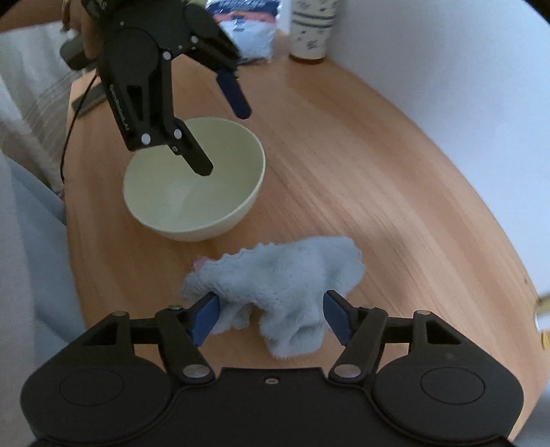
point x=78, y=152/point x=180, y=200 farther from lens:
point x=78, y=152
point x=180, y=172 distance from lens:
230 mm
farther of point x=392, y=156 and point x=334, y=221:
point x=392, y=156
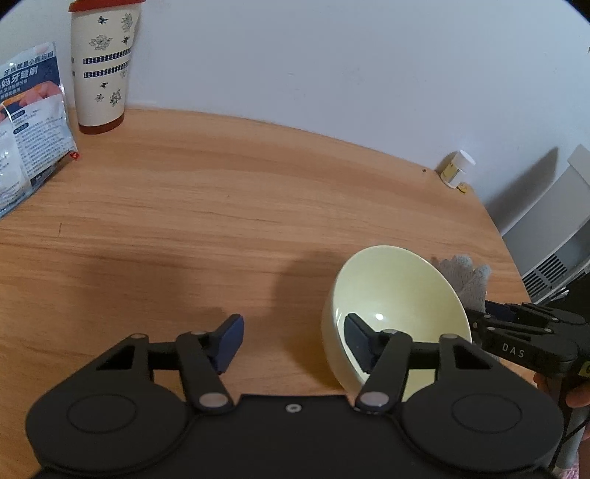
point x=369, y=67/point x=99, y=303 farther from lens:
point x=369, y=67
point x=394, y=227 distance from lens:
315 mm
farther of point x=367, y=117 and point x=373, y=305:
point x=367, y=117
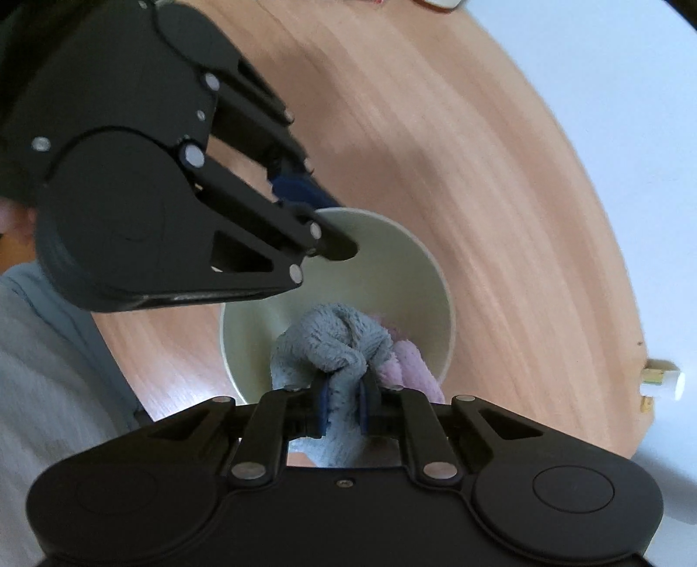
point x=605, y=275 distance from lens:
294 mm
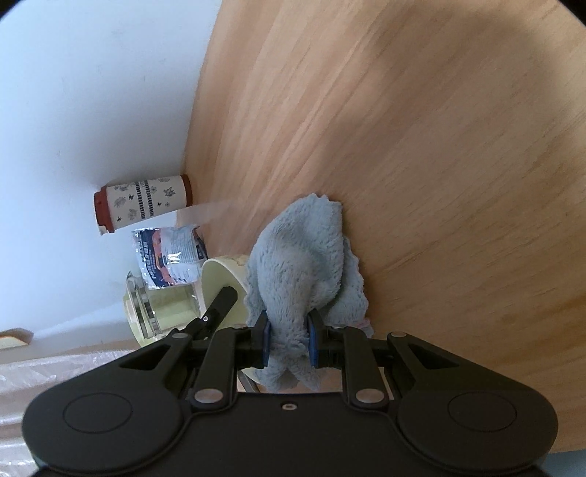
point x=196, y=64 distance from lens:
285 mm
